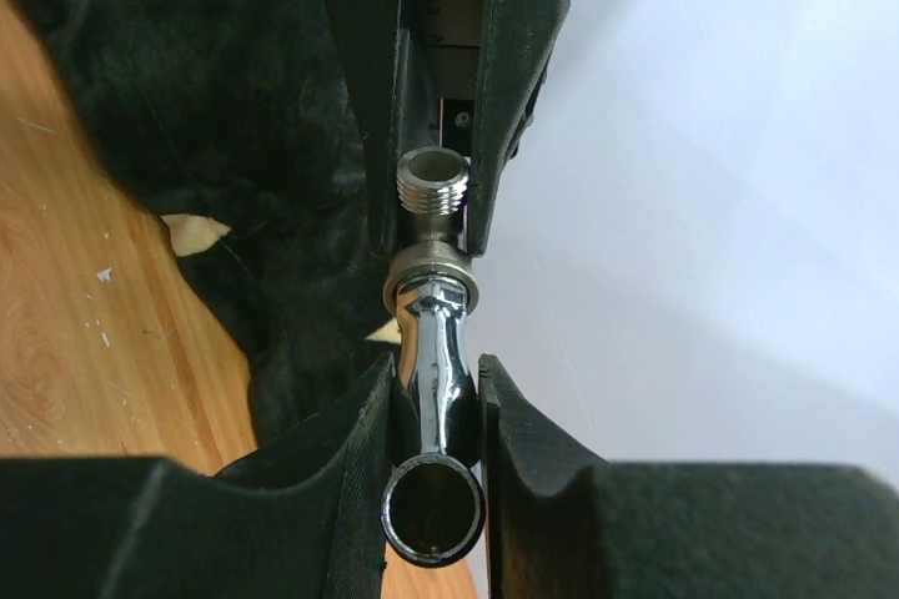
Question: Grasp planning: width of the threaded silver stem (millimetres)?
Answer: 19

Question: How far does the camera sit from the threaded silver stem (millimetres)?
Answer: 146

